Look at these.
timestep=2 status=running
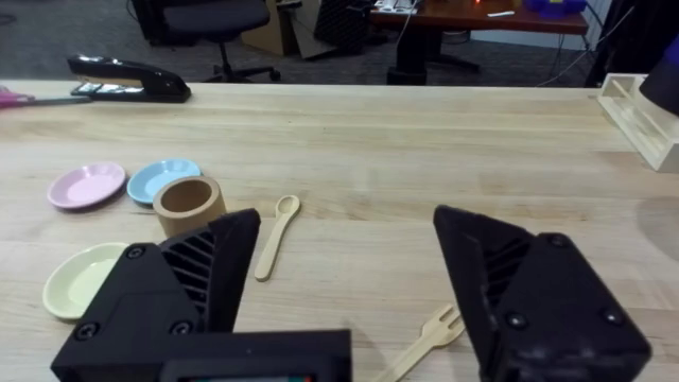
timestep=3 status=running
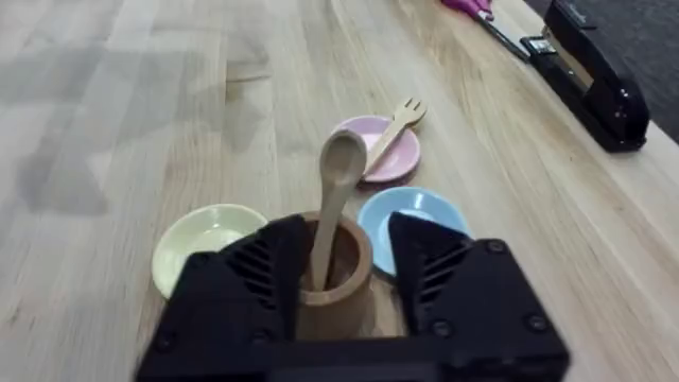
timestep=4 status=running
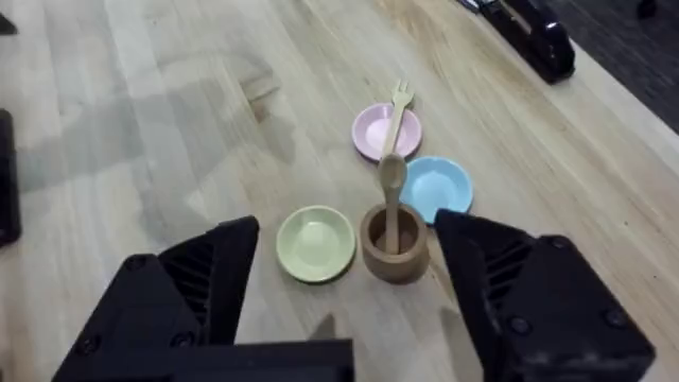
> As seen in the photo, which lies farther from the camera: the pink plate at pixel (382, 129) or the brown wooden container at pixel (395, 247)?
the pink plate
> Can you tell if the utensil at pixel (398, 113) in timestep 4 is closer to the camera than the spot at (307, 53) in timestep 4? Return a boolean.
true
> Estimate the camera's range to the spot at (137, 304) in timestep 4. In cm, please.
13.2 cm
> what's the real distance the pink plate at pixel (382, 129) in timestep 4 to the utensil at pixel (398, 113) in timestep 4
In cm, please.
2.6 cm
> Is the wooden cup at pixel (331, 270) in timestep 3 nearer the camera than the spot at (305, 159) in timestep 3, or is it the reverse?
the wooden cup at pixel (331, 270) in timestep 3
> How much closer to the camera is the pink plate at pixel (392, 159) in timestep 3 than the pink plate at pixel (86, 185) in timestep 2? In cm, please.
12.4 cm
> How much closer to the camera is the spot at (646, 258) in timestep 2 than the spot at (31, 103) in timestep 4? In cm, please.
16.4 cm
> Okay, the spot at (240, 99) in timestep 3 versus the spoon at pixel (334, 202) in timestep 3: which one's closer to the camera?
the spoon at pixel (334, 202) in timestep 3
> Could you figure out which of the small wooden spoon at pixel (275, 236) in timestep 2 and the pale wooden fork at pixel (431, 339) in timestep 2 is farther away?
the small wooden spoon
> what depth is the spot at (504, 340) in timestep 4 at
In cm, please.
11.3 cm
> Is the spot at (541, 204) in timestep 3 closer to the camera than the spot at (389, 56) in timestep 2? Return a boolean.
true
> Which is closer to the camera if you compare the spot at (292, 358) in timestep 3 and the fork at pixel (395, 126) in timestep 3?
the spot at (292, 358) in timestep 3
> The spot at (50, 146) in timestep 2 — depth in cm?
51.5 cm
